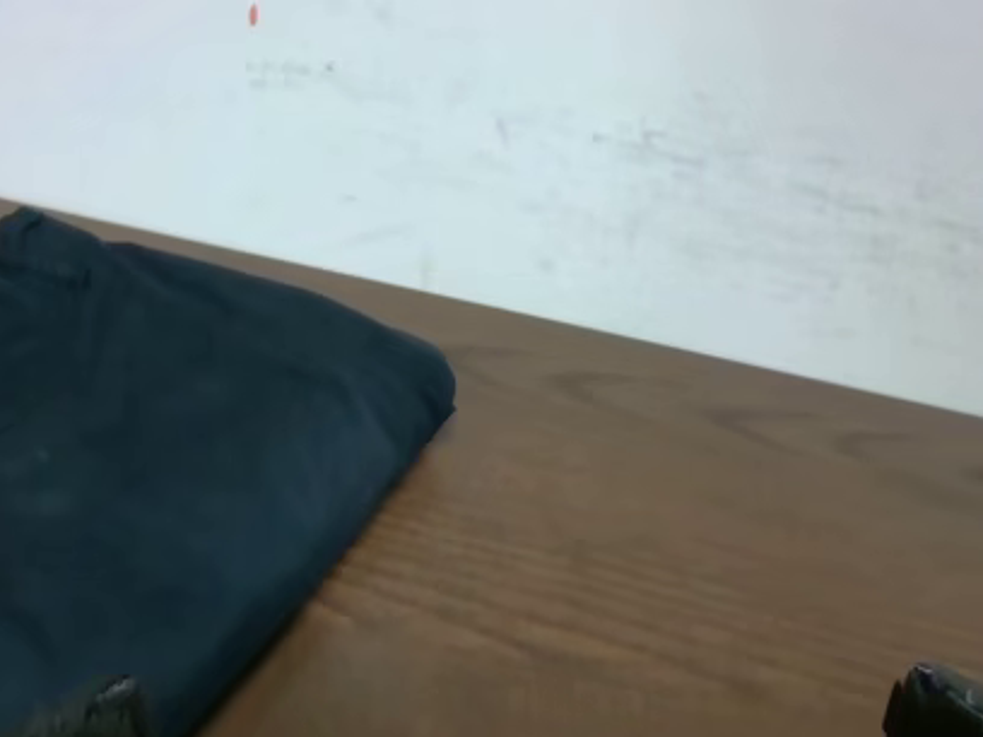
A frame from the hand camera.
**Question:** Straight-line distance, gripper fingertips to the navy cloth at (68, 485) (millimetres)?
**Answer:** roughly 270 millimetres

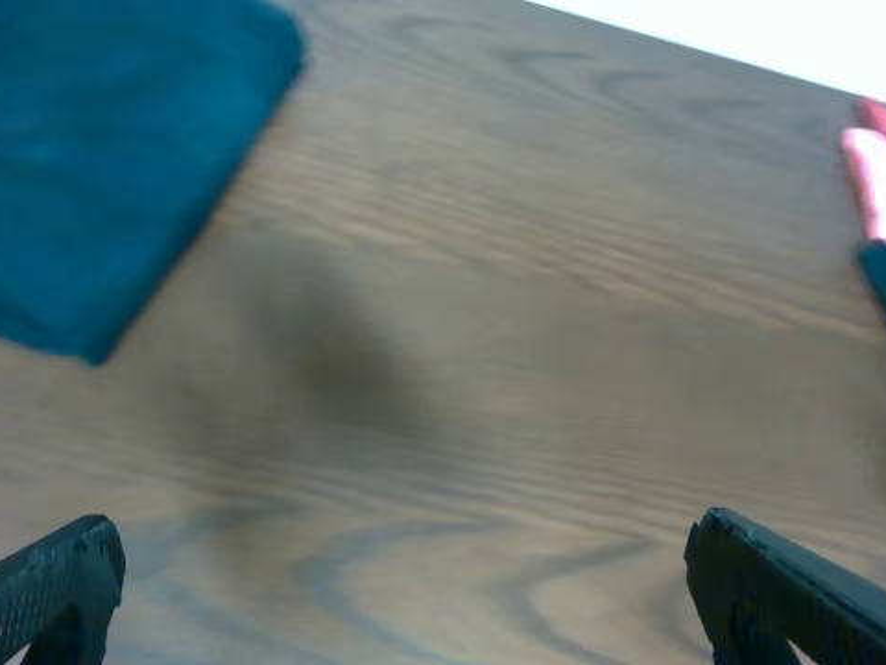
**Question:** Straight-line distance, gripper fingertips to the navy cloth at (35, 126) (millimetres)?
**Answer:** roughly 388 millimetres

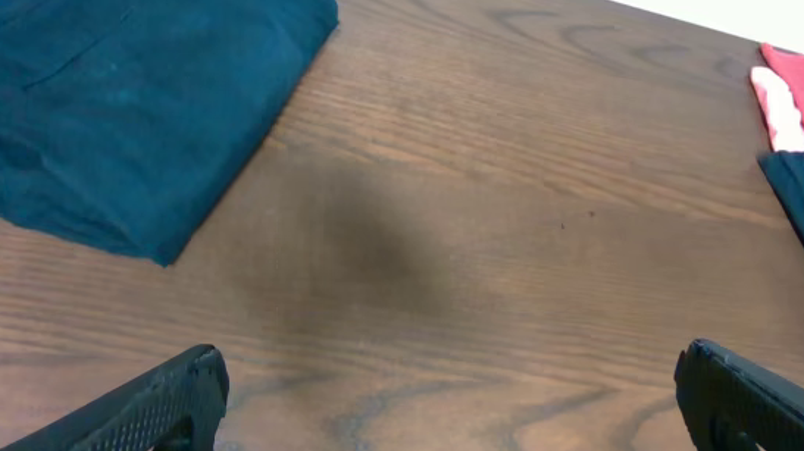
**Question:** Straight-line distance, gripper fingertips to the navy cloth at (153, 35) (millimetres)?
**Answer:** roughly 419 millimetres

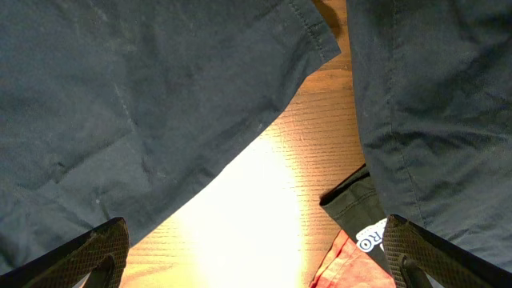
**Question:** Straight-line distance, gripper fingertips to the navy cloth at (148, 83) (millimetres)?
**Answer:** roughly 160 millimetres

